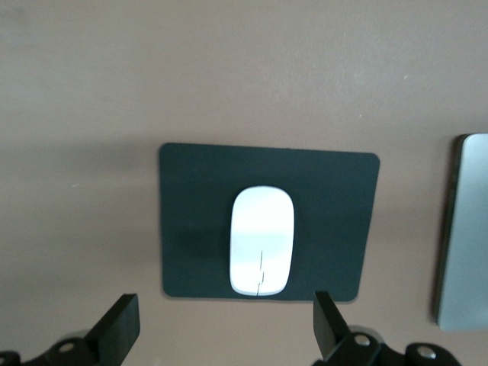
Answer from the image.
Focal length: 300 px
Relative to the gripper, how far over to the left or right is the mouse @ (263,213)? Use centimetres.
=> Around 2.6 centimeters right.
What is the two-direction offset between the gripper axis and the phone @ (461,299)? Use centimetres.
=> 24.7 centimeters right and 7.6 centimeters down.
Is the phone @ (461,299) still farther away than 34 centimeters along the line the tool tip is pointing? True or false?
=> False
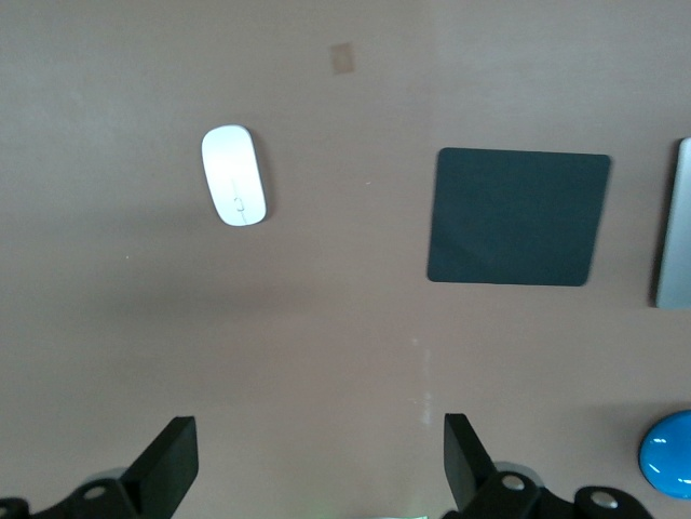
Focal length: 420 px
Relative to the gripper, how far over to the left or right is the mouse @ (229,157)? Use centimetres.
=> Around 12.6 centimeters left.
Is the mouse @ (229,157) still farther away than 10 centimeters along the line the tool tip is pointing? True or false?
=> True
